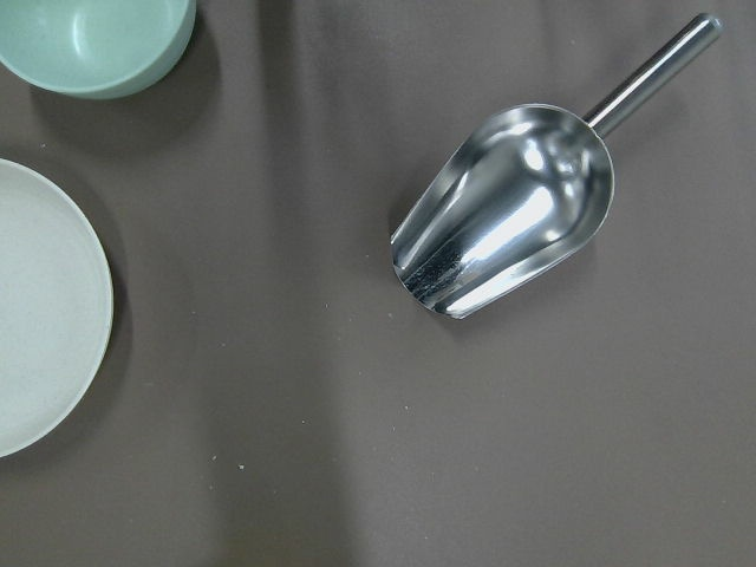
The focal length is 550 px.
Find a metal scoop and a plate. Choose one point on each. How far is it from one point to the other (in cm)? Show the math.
Metal scoop: at (508, 213), depth ~ 34.9 cm
Plate: at (41, 307), depth ~ 37.5 cm
Offset across the image ~ 32.1 cm
Depth offset = 37.5 - 34.9 = 2.6 cm
Distance = sqrt(offset across the image**2 + depth offset**2) = sqrt(32.1**2 + 2.6**2) = 32.2 cm
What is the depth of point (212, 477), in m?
0.369
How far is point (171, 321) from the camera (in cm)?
37.5
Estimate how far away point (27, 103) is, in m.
0.385
